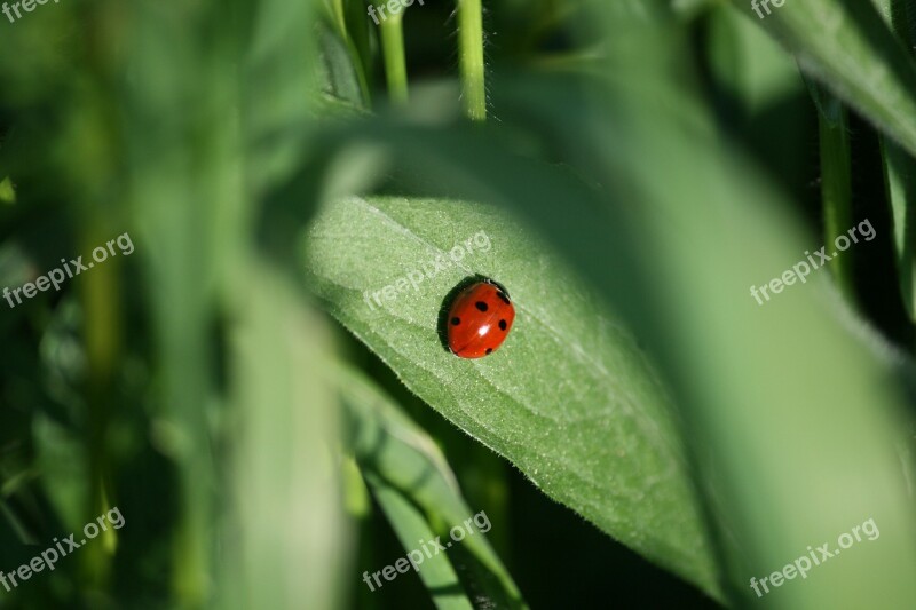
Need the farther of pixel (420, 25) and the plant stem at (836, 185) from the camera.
pixel (420, 25)
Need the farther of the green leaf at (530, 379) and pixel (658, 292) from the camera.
green leaf at (530, 379)
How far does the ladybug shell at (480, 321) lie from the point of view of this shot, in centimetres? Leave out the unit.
11.2
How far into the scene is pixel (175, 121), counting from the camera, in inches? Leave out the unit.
4.5
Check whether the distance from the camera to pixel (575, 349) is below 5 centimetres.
no
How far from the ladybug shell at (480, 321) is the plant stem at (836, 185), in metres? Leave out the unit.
0.036
